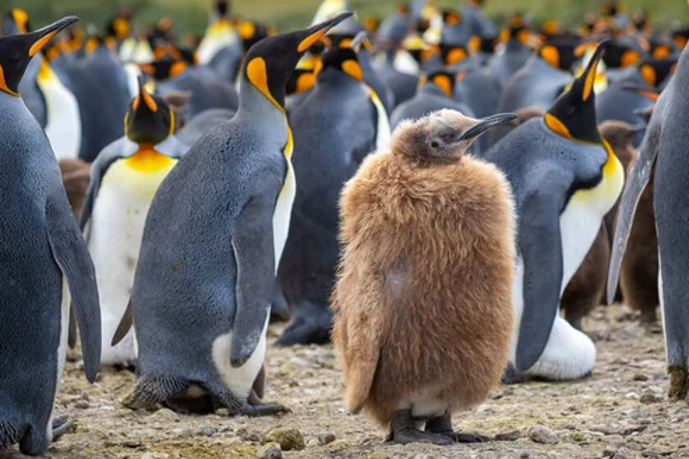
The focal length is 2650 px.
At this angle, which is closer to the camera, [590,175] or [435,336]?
[435,336]

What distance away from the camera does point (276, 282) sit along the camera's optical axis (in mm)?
14483

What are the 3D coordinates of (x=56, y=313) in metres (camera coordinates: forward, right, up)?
(8.07, -0.88, -0.26)

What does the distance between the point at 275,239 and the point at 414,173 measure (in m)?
2.17

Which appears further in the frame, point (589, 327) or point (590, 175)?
point (589, 327)

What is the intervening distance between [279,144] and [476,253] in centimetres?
266

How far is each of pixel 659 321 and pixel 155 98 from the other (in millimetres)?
3214

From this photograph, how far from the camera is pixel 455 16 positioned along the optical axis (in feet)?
140

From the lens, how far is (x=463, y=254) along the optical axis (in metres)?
7.72

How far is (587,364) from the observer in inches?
433

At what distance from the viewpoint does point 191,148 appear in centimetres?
1049

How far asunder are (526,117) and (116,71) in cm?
1054

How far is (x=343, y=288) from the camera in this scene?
8.04 m

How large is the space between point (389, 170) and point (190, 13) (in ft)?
194

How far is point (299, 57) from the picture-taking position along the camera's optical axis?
10.7 m

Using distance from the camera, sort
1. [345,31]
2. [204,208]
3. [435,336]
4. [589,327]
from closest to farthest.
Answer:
[435,336] → [204,208] → [589,327] → [345,31]

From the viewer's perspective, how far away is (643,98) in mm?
19917

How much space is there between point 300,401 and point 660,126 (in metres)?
1.91

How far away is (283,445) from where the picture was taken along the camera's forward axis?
27.8 ft

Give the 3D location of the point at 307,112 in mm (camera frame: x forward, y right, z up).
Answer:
(14235, -199, 630)

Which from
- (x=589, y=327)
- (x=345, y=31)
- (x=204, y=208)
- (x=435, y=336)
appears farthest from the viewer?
(x=345, y=31)

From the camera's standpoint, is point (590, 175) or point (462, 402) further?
point (590, 175)

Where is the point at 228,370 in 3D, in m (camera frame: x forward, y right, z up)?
(9.76, -0.43, -0.52)
